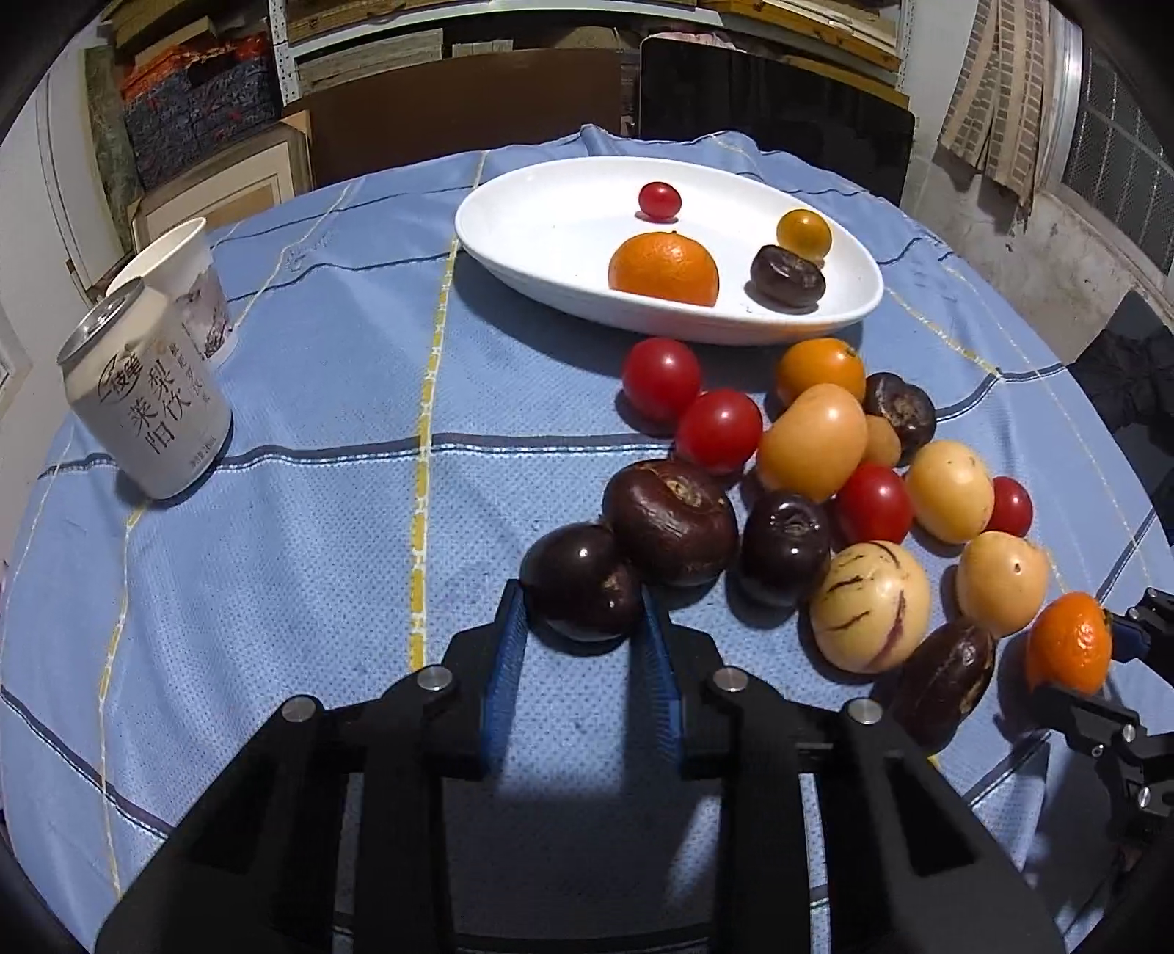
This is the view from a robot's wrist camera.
Input: What gripper opening do I need for the dark round fruit at pixel (x=584, y=580)?
Output: 2.8 cm.
Input: Give the depth of the dark round fruit at pixel (x=584, y=580) relative to the camera.
Output: 10.7 cm.
